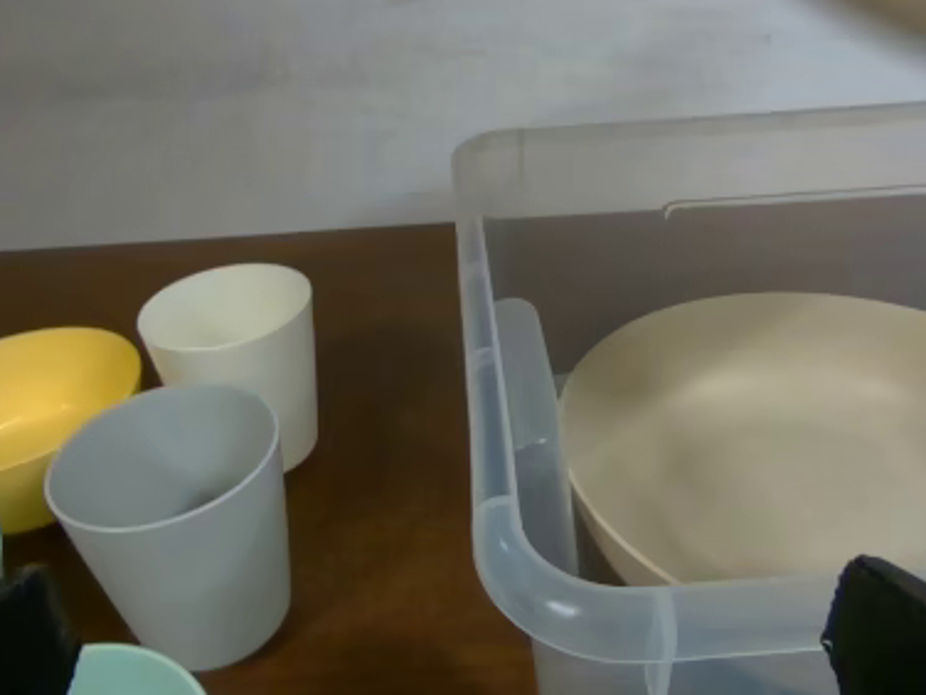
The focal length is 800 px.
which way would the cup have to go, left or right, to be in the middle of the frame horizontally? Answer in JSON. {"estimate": "right"}
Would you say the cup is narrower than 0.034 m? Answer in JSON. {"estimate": false}
